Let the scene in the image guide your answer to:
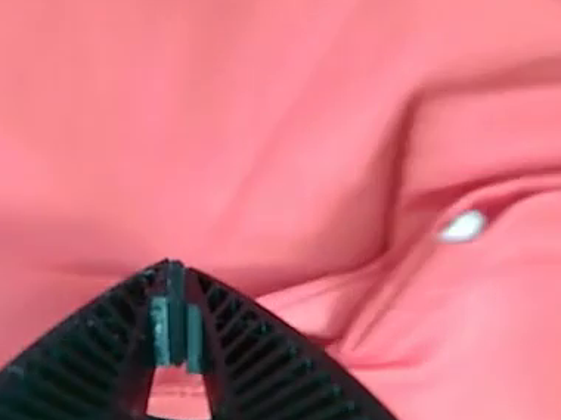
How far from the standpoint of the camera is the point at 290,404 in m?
0.096

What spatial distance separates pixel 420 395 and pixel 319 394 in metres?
0.075

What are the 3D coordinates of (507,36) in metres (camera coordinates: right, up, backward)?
(0.046, 0.036, -0.141)

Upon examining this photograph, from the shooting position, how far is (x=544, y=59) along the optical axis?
14.3cm

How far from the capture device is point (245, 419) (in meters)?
0.093

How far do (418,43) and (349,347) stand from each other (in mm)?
68

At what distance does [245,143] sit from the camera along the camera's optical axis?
0.473 feet

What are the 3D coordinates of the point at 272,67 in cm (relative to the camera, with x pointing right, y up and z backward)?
(-0.2, 3.0, -14.2)

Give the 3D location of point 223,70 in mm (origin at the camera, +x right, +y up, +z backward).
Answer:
(-12, 30, -139)

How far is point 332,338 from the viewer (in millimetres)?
157

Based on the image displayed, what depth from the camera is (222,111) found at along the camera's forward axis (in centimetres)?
14.2

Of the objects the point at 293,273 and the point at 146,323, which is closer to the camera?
the point at 146,323

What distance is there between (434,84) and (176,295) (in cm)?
6.8

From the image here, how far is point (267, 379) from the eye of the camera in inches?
3.96

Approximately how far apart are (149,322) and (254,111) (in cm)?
5.3

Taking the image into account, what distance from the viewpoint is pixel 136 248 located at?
0.493 ft

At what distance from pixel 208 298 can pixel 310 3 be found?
64 mm

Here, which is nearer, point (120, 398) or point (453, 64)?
point (120, 398)

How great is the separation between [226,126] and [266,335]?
0.168 feet

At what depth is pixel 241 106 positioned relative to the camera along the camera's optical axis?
5.61 inches

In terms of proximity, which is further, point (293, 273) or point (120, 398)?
point (293, 273)
